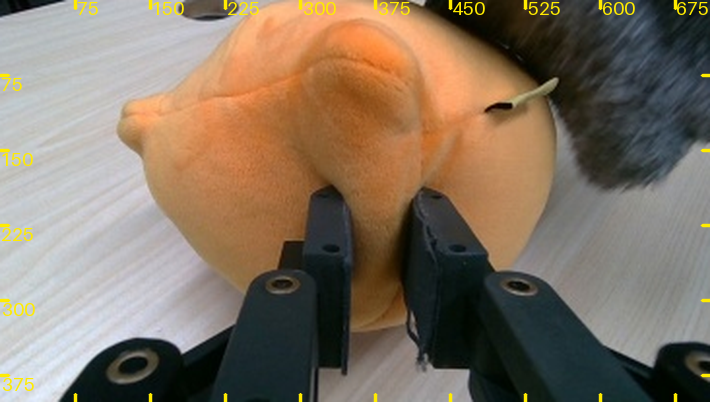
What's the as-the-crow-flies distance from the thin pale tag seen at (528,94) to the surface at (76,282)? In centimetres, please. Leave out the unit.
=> 18.4
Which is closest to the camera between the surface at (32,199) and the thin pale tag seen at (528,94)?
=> thin pale tag seen at (528,94)
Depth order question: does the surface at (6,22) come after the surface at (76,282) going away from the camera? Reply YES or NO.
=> YES
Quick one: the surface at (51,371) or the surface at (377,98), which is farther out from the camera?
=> surface at (51,371)
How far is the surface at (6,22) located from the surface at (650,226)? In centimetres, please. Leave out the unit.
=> 44.9
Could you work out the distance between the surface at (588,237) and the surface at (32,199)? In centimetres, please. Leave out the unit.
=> 27.6
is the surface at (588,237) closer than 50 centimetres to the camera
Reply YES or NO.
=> YES
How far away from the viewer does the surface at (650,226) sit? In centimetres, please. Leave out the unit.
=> 22.5
